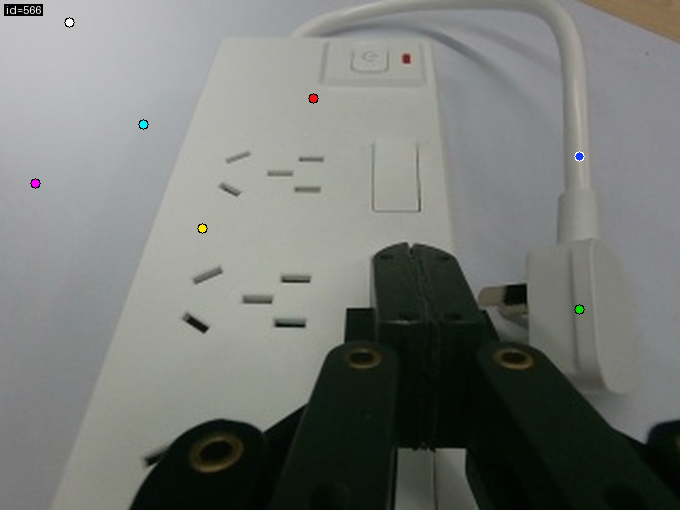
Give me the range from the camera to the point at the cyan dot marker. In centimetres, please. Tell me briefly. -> Its depth is about 20 centimeters.
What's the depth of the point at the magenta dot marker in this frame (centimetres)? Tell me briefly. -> The point at the magenta dot marker sits about 18 centimeters away.
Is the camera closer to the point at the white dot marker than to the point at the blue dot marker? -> No
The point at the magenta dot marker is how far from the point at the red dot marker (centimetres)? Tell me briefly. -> About 11 centimeters.
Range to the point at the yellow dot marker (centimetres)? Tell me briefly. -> The point at the yellow dot marker sits about 13 centimeters away.
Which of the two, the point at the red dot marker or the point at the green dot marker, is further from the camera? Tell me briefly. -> Farther: the point at the red dot marker
